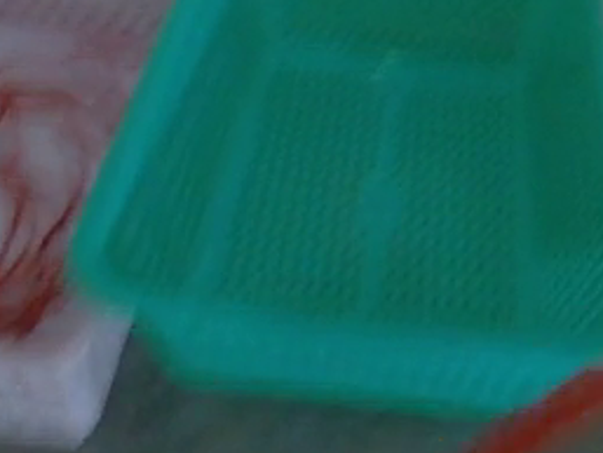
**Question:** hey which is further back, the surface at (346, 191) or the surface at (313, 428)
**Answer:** the surface at (346, 191)

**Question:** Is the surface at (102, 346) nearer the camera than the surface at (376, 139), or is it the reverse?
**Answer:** the surface at (102, 346)

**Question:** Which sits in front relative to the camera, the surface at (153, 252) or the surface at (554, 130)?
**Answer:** the surface at (153, 252)

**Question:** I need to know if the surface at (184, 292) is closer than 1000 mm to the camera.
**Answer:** yes

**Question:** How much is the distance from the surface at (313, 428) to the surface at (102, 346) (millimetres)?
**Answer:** 111 mm

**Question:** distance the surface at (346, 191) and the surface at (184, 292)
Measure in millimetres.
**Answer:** 124 mm

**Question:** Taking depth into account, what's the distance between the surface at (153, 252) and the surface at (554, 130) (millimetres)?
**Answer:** 264 mm

